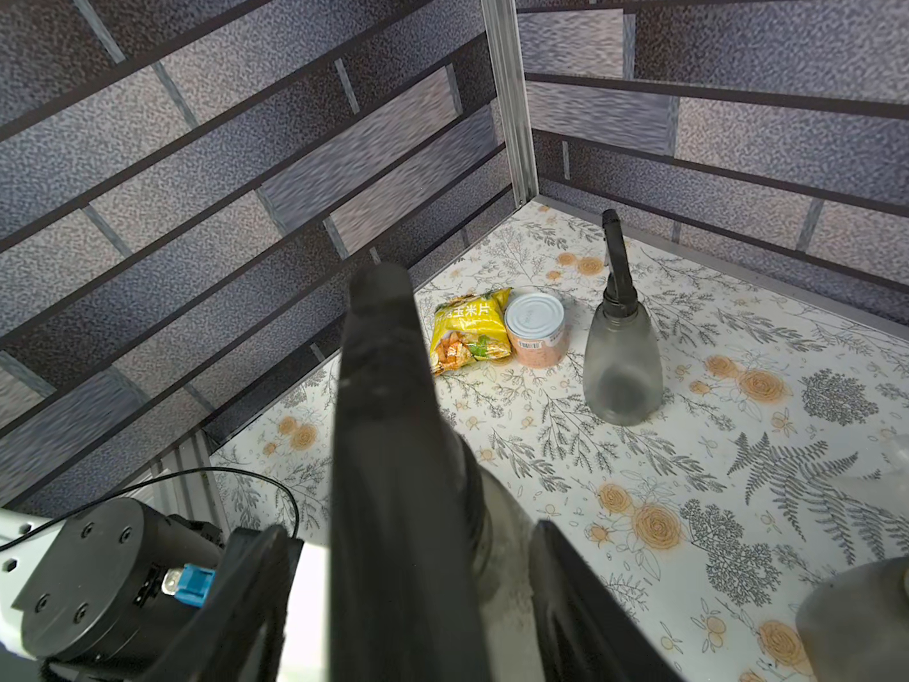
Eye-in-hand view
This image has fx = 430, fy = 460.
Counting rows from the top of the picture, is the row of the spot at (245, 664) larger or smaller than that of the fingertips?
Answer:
larger
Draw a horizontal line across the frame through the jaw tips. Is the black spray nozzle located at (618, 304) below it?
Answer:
no
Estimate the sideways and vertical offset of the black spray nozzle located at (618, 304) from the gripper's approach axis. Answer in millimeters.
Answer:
199 right / 96 down
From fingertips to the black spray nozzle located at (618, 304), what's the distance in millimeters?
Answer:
375
